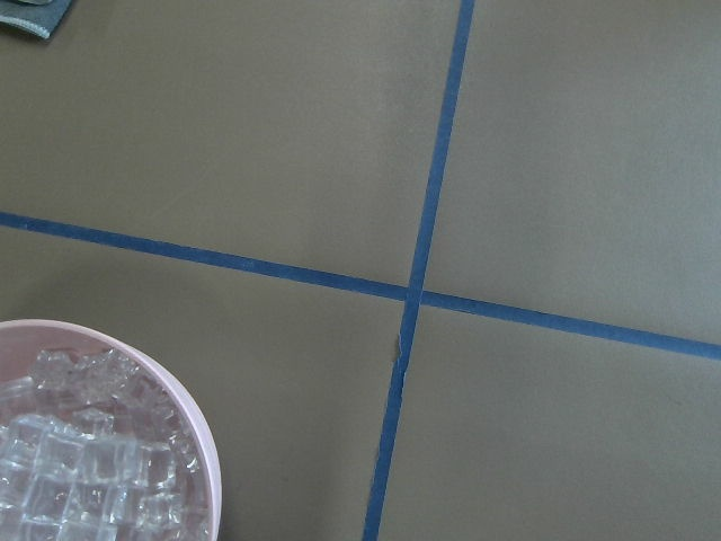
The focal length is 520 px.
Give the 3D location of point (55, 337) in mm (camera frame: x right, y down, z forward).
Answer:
(-174, 39, 296)

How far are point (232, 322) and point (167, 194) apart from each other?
10.7cm

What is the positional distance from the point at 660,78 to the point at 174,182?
1.205 ft

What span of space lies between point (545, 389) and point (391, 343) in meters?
0.110

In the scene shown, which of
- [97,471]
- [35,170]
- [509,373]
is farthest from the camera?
[35,170]

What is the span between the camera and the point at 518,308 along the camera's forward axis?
36.5 centimetres

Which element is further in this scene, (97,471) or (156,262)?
(156,262)

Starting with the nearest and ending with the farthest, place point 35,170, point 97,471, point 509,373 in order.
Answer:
1. point 97,471
2. point 509,373
3. point 35,170

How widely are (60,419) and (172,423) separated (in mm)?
74

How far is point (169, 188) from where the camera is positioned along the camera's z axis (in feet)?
1.259

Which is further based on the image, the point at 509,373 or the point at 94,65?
the point at 94,65

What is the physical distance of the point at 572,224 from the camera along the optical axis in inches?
14.62

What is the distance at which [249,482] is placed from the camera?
13.95 inches

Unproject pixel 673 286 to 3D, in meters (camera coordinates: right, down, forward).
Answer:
(0.217, 0.013, 0.364)

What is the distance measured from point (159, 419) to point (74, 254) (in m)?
0.146

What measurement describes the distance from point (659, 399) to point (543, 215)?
14.8 centimetres

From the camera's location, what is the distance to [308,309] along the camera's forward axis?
36.9 centimetres

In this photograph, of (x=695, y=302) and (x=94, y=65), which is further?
(x=94, y=65)

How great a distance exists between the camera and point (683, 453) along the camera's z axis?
34.9 centimetres

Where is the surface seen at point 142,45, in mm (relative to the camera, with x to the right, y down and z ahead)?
(-169, -172, 400)

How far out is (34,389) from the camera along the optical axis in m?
0.324

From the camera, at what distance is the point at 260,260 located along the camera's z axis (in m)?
0.374

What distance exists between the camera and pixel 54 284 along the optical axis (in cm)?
37.7
